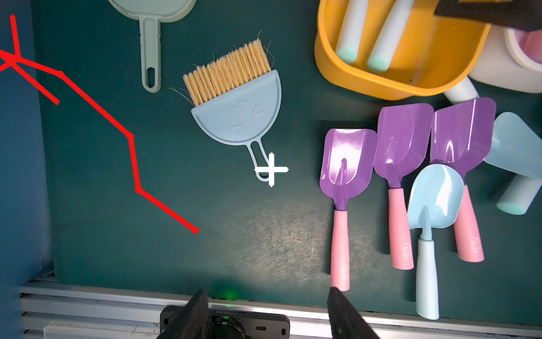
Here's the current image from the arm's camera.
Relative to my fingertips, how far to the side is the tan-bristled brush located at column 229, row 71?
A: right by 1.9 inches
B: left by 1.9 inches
B: left by 1.9 inches
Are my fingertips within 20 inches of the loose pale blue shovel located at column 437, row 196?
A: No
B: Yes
B: Yes
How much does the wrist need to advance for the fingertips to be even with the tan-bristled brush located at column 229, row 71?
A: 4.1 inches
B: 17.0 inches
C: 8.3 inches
C: 8.3 inches
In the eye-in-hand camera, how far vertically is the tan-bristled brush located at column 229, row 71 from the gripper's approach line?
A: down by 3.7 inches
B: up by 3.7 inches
B: up by 3.7 inches
